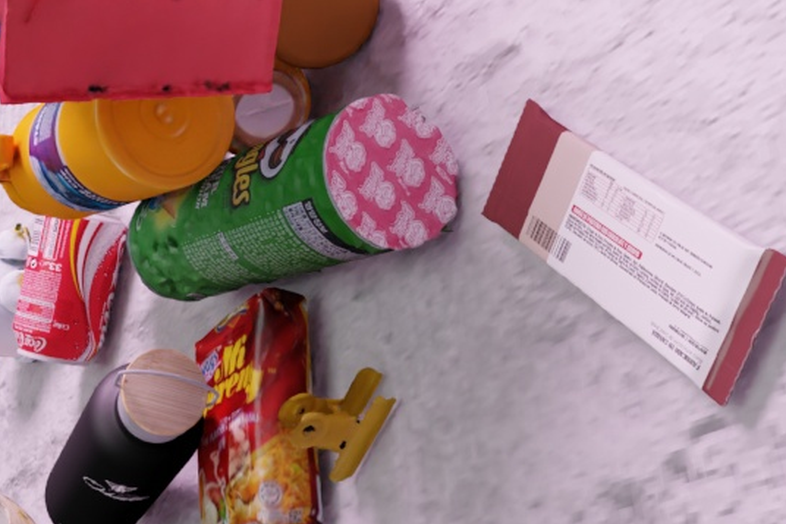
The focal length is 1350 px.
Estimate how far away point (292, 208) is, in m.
0.652
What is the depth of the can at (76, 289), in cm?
93.3
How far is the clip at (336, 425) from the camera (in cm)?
62.2
